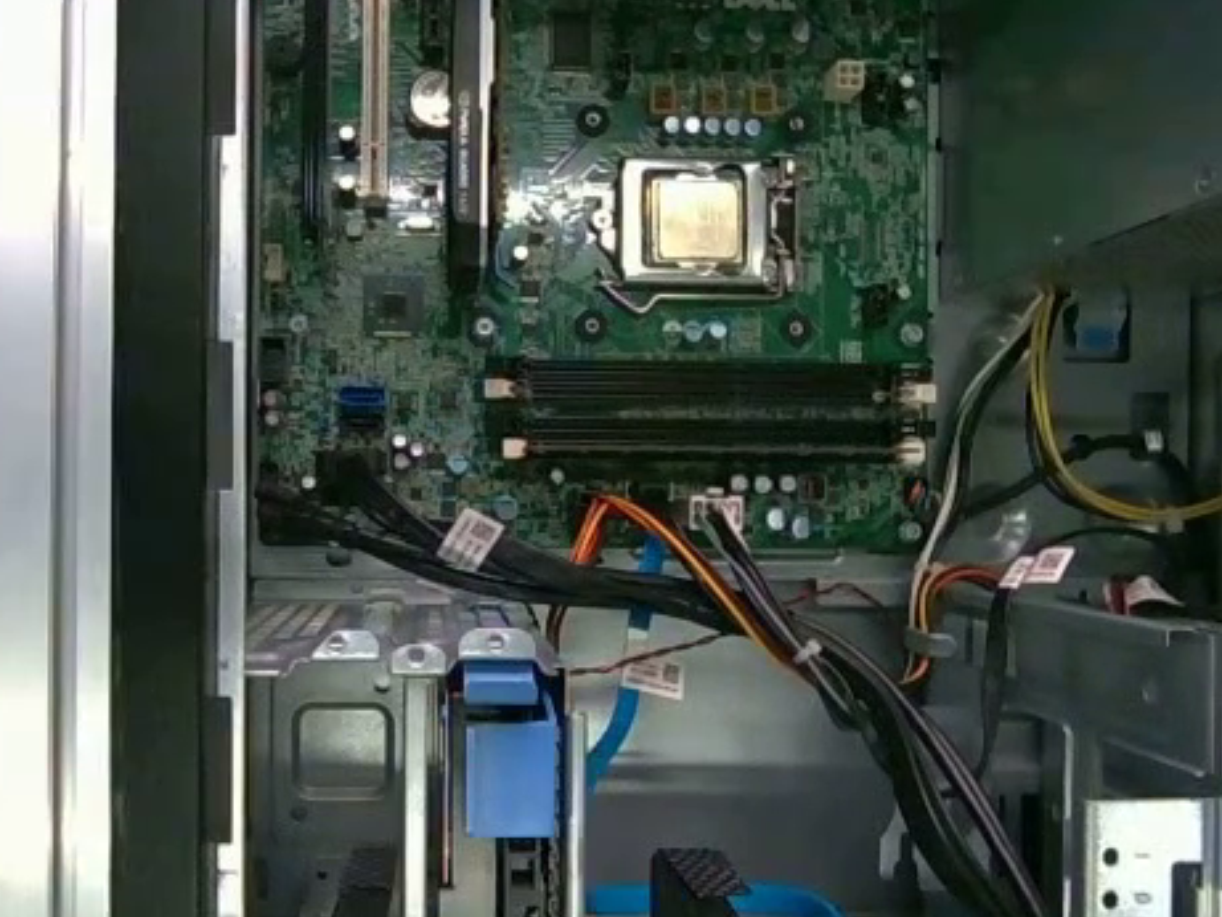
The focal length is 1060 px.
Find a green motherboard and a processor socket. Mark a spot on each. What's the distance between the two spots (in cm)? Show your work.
Green motherboard: pixel (730, 59), depth ≈ 38.3 cm
Processor socket: pixel (701, 226), depth ≈ 38.0 cm
Difference across the image ≈ 6.3 cm
Depth difference = 38.3 − 38.0 = 0.3 cm
Straight-line distance = √(difference across the image² + depth difference²) = √(6.3² + 0.3²) = 6.3 cm
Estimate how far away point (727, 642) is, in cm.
40.2
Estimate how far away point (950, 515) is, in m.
0.380
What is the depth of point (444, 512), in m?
0.377
